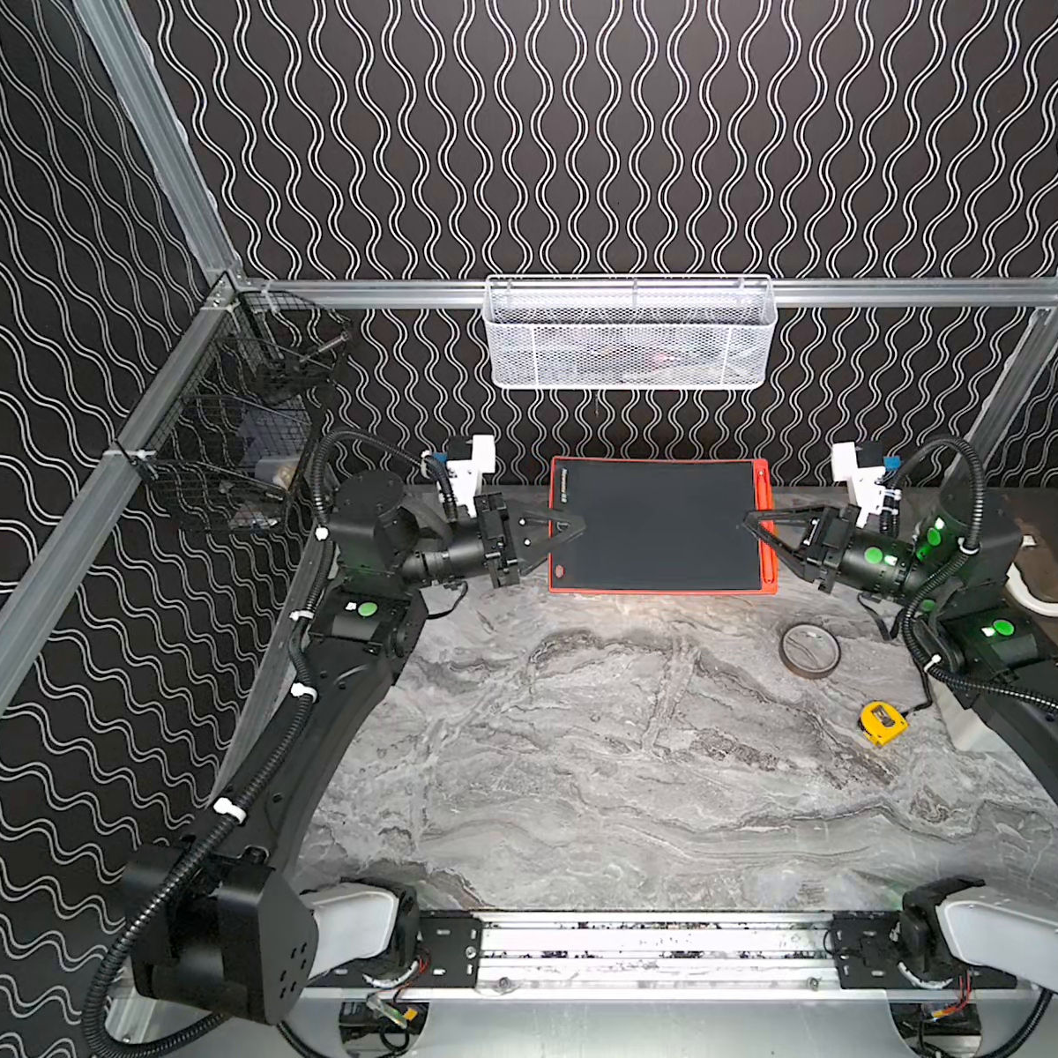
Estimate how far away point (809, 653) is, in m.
1.012
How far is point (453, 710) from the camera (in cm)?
95.5
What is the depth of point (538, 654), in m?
1.009
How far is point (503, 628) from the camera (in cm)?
104.1
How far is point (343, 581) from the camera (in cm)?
58.7
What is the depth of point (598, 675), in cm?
98.7
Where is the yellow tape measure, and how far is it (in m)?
(883, 726), 0.914 m
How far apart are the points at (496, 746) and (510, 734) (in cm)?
2.4
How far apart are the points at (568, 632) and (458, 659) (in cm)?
17.3
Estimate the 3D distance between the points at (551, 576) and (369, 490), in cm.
18.3
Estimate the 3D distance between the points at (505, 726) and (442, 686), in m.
0.119
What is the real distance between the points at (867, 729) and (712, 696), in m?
0.216
